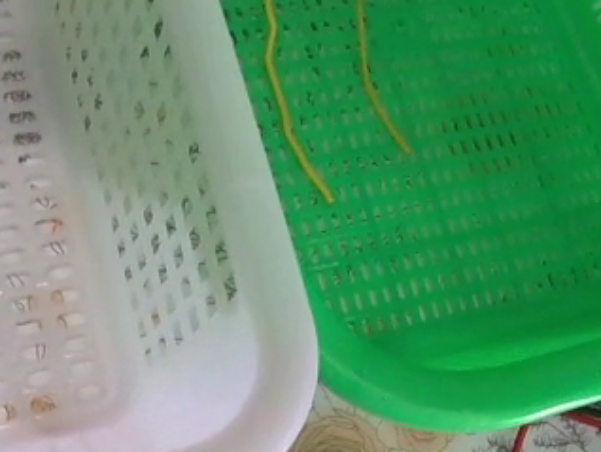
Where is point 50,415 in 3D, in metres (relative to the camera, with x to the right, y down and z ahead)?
(-0.090, 0.067, 0.253)

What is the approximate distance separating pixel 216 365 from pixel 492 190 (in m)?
0.188

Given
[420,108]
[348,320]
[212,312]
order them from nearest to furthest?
[212,312], [348,320], [420,108]

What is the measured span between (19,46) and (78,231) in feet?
0.277

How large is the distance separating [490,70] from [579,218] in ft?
0.273

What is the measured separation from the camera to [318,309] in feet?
0.653

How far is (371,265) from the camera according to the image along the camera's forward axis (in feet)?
1.028

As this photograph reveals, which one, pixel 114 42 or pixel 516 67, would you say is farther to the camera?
pixel 516 67

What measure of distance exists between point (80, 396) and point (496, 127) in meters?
0.226

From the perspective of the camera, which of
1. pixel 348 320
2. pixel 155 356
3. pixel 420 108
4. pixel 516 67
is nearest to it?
pixel 155 356

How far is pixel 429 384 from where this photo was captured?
0.198 meters

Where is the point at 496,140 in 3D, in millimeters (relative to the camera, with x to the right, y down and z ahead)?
(91, -39, 356)

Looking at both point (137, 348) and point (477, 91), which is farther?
point (477, 91)

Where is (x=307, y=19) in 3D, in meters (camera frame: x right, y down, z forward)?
(0.003, -0.094, 0.354)

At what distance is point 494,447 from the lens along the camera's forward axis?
299 millimetres

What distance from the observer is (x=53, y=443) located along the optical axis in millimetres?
253

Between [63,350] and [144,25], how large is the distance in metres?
0.118

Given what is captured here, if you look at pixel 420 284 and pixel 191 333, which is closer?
pixel 191 333

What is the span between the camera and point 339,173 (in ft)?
1.071

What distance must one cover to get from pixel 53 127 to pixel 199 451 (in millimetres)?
175

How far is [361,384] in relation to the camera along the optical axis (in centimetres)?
19.4

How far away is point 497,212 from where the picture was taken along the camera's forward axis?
0.341m

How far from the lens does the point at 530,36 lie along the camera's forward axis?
1.271 ft
